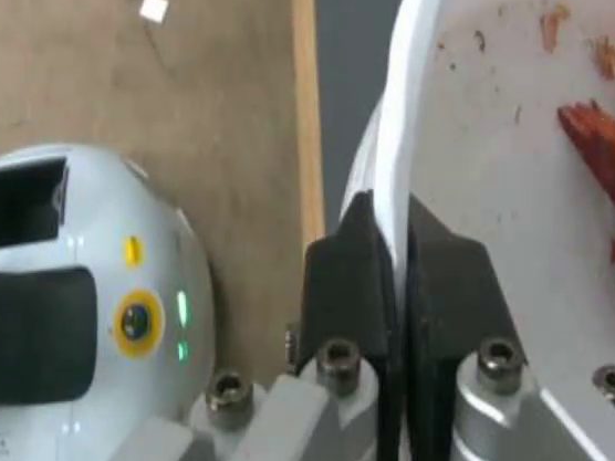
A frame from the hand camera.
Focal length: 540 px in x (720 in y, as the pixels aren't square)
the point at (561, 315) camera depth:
0.19 metres
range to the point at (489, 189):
0.18 metres
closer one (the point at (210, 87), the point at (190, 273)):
the point at (190, 273)
